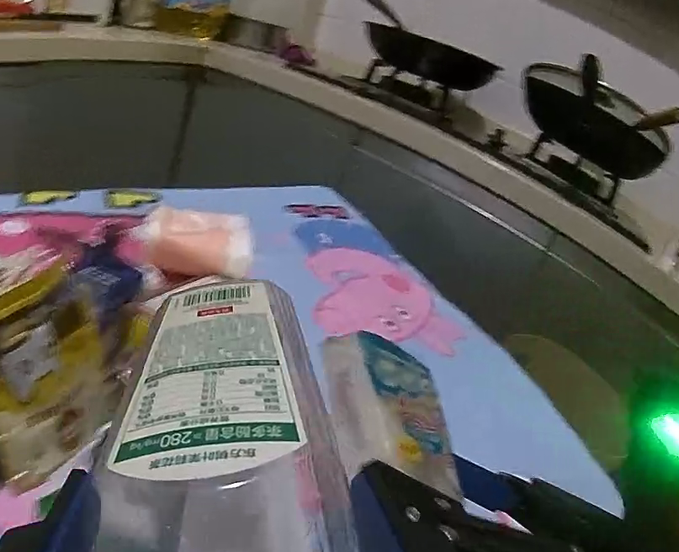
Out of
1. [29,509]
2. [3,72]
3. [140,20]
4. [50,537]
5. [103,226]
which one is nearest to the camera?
[50,537]

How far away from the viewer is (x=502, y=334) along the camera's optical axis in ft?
2.78

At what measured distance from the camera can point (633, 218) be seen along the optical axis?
3.616 feet

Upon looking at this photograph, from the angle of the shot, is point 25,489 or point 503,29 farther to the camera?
point 503,29

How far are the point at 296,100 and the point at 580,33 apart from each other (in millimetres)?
778

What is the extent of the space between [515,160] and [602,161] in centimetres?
17.8

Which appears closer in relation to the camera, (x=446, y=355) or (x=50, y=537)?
(x=50, y=537)

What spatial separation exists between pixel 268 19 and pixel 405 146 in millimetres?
786

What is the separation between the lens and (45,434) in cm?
20.4

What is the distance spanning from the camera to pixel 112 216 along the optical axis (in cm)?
45.4

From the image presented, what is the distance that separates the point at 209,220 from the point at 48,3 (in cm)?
96.0

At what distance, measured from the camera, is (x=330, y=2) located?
138.3cm

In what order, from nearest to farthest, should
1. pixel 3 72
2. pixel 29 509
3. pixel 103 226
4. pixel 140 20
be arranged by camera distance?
pixel 29 509 < pixel 103 226 < pixel 3 72 < pixel 140 20

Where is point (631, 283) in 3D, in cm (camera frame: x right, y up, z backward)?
(47.0, 0.4, -72.8)

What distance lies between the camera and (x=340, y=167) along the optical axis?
92.8cm

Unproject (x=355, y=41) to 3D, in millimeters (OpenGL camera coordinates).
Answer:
(75, 676, -1388)

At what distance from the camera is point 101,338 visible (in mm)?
249

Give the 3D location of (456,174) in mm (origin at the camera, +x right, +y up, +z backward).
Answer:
(198, 169, -833)

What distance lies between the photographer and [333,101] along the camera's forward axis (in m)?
0.90

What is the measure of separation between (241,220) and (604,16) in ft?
3.84

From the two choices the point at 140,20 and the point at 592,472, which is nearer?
the point at 592,472

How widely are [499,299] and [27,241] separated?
0.71 metres

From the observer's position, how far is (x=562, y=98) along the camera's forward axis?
807 mm
